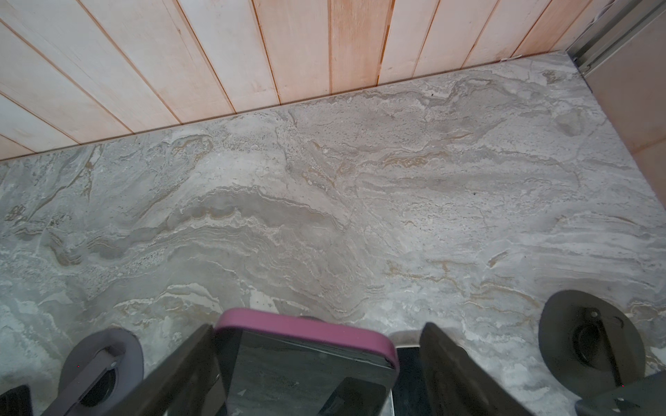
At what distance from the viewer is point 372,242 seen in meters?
0.244

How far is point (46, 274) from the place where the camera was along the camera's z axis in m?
0.257

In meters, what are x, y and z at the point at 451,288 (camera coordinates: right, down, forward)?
(0.131, 0.077, 0.226)

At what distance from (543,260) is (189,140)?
40.9 centimetres

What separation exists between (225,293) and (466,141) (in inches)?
12.21

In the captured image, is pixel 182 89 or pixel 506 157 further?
pixel 182 89

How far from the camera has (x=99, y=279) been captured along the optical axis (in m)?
0.251

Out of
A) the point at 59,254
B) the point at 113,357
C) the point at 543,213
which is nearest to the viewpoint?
the point at 113,357

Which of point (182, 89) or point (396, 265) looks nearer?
point (396, 265)

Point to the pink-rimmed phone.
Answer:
(306, 363)

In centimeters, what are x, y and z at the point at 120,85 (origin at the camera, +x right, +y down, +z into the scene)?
(-22.2, -12.6, 26.5)

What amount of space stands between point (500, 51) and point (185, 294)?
1.561 ft

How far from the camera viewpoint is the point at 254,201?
0.265 metres

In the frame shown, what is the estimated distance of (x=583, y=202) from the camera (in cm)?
24.2

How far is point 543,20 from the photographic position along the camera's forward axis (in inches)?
11.06

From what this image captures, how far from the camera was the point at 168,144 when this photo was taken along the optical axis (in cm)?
29.4

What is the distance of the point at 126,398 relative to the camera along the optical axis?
0.205 feet

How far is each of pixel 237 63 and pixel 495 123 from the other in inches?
12.13
